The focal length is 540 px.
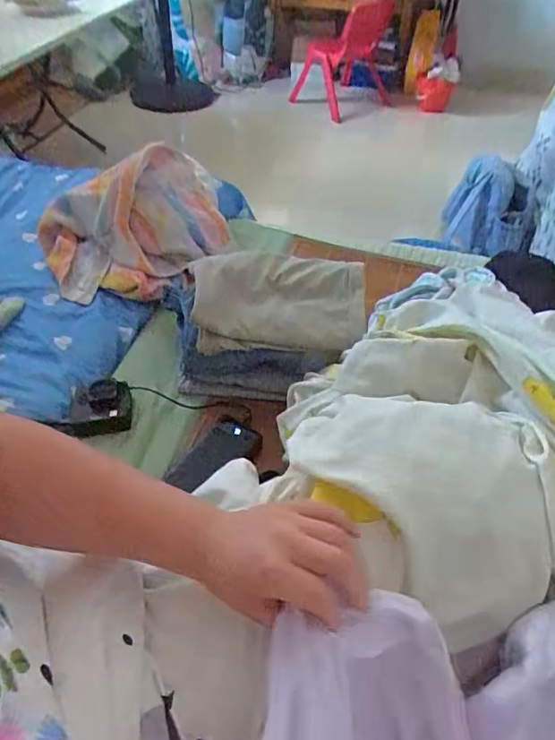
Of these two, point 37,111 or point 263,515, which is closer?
point 263,515

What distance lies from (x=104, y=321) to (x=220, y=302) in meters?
0.249

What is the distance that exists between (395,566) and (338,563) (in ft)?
0.247

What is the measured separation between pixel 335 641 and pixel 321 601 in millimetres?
32

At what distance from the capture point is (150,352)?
2.928ft

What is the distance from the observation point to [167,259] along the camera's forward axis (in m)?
0.970

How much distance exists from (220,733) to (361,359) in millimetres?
401

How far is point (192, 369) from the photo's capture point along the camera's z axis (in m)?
0.818

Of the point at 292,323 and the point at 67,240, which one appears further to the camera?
the point at 67,240

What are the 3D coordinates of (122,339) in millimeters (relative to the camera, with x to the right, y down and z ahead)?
(-266, -53, 918)

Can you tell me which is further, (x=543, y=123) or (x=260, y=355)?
(x=543, y=123)

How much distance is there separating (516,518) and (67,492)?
1.104 ft

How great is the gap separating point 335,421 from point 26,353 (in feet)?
1.988

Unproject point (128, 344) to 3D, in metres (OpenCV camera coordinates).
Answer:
(-0.254, -0.043, 0.913)

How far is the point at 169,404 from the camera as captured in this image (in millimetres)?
797

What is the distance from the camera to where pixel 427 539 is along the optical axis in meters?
0.410

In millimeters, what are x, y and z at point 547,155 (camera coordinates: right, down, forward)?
(1031, -819, 2046)

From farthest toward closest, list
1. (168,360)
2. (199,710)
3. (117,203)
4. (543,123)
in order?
(543,123)
(117,203)
(168,360)
(199,710)

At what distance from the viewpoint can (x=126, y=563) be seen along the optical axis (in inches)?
16.92

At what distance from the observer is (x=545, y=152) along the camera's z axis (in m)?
2.039

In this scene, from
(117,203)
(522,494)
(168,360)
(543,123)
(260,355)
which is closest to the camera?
(522,494)

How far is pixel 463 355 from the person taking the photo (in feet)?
1.885

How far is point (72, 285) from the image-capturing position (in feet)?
3.167
